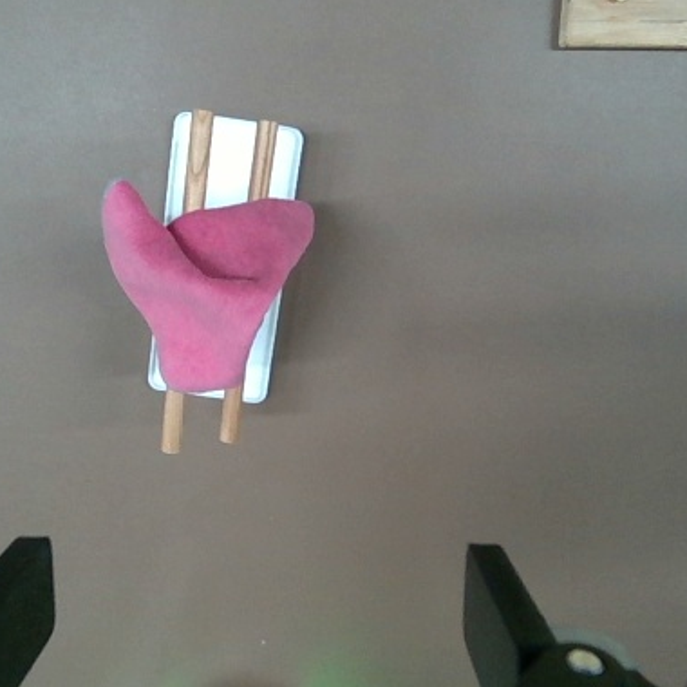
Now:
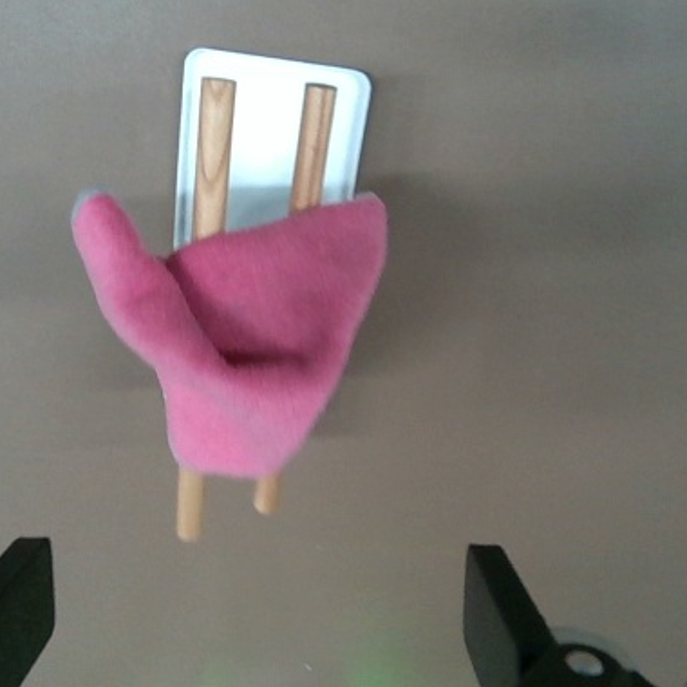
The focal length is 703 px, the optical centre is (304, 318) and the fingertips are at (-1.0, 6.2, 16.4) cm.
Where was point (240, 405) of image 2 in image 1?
[215, 302]
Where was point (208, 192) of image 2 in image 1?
[195, 182]
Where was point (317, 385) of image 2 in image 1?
[266, 292]
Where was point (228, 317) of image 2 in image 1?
[206, 260]
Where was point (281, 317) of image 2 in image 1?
[241, 259]
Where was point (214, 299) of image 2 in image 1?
[197, 248]
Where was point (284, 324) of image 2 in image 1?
[243, 263]
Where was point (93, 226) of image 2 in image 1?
[118, 199]
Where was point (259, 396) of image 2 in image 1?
[228, 296]
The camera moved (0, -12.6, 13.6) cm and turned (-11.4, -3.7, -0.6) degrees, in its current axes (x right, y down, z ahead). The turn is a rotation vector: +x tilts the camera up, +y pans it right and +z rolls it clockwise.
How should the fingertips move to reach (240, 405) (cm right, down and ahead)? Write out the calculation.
In image 1: (215, 302)
Lens distortion: small
With the camera's turn undone = (215, 302) rotated by (11.4, 3.7, 0.6) degrees = (260, 159)
Disparity in y = 159 − 405 = -246 px
Pixels from centre = 159 − 318 = -159 px
Depth = (focal length × move down − pixels from centre × move ahead) / disparity = (703 × (-12.6) − (-159) × 13.6) / (-246) = (-8857.8 − (-2162.4)) / (-246) = -6695.4 / (-246) = 27.2 cm
Right of the camera = (x − centre x) × depth / focal length = (240 − 304) × 27.2 / 703 = -2.5 cm
Down from the camera = (y − centre y) × depth / focal length = (405 − 318) × 27.2 / 703 = 3.4 cm
From the fingertips = (right, down, depth) − fingertips = (-2.5, 3.4, 27.2) − (-1.0, 6.2, 16.4) = (-1.5, -2.8, 10.8) cm
Between the fingers? no
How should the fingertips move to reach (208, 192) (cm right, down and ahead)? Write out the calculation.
In image 1: (195, 182)
Lens distortion: small
With the camera's turn undone = (195, 182) rotated by (11.4, 3.7, 0.6) degrees = (238, 30)
Disparity in y = 30 − 192 = -162 px
Pixels from centre = 30 − 318 = -288 px
Depth = (focal length × move down − pixels from centre × move ahead) / disparity = (703 × (-12.6) − (-288) × 13.6) / (-162) = (-8857.8 − (-3916.8)) / (-162) = -4941 / (-162) = 30.5 cm
Right of the camera = (x − centre x) × depth / focal length = (208 − 304) × 30.5 / 703 = -4.2 cm
Down from the camera = (y − centre y) × depth / focal length = (192 − 318) × 30.5 / 703 = -5.5 cm
From the fingertips = (right, down, depth) − fingertips = (-4.2, -5.5, 30.5) − (-1.0, 6.2, 16.4) = (-3.2, -11.7, 14.1) cm
Between the fingers? no
